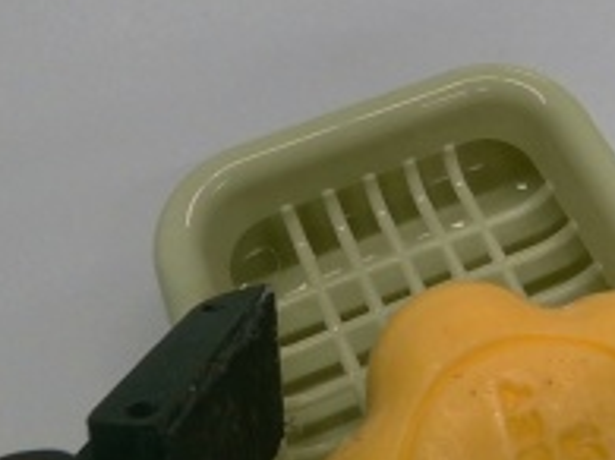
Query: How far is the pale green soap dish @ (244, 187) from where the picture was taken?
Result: 0.13 meters
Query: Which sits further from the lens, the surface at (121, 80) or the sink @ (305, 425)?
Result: I'd need a view that shows the sink, and this one doesn't.
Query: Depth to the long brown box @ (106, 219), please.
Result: I don't see a long brown box.
